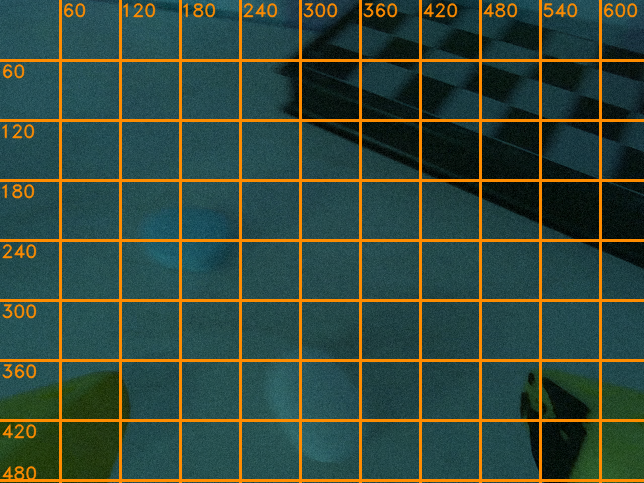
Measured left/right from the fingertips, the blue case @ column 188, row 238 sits 8.6 centimetres left.
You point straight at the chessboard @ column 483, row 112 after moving 12.1 centimetres right and 3.1 centimetres up.
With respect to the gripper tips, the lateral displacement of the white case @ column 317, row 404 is 0.2 centimetres left.
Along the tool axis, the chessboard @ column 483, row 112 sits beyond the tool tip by 23.8 centimetres.
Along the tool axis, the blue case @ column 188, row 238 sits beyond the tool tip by 16.5 centimetres.
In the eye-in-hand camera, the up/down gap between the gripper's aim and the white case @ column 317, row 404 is 9.0 centimetres down.
